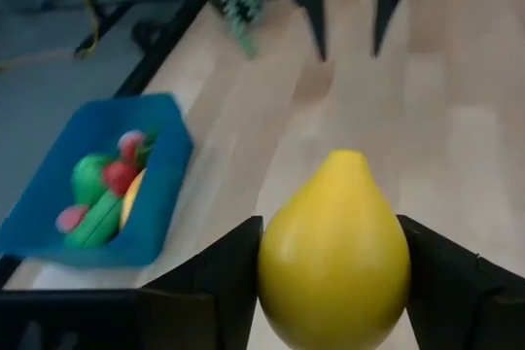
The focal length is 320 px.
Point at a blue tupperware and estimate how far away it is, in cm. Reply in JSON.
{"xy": [160, 185], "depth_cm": 31.0}
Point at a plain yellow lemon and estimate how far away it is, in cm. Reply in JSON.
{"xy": [333, 255], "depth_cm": 7.5}
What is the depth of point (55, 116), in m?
1.997
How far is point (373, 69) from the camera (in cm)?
41.4
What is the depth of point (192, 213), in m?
0.330
